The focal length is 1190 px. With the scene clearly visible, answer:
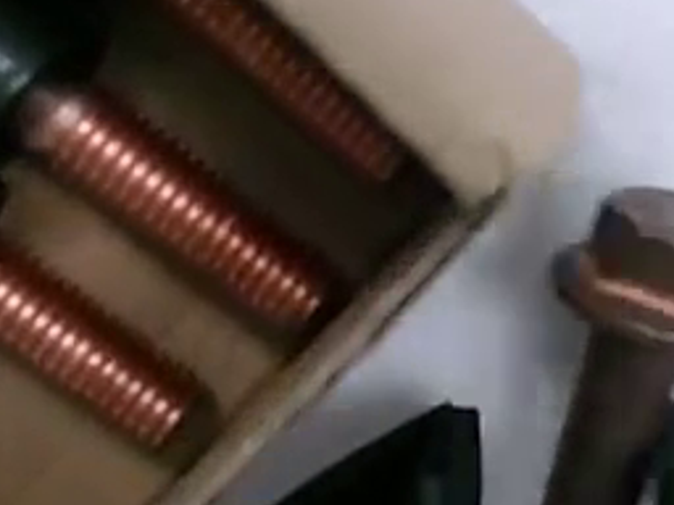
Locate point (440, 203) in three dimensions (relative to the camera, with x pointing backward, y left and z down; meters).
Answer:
(-0.119, -0.010, -0.005)

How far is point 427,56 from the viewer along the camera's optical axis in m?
0.065

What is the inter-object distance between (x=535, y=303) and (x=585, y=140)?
0.018 metres

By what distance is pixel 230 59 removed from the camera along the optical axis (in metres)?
0.112

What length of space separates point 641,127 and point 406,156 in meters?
0.024

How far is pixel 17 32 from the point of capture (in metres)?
0.108

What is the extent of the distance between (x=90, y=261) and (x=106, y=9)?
2.7 cm

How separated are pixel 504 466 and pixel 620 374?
0.022 m

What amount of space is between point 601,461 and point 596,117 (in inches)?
1.35

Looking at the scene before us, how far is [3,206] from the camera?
0.125m

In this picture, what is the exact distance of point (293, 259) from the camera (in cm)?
11.7

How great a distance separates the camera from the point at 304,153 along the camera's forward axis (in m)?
0.121

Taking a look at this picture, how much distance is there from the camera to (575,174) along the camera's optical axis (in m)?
0.118

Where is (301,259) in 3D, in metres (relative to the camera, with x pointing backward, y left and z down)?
(-0.118, 0.003, 0.001)

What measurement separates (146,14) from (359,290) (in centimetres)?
3.3

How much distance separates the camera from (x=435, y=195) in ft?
0.386

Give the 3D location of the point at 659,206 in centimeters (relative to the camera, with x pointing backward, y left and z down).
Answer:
(-10.6, -2.9, -0.4)

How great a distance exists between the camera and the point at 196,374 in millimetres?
129
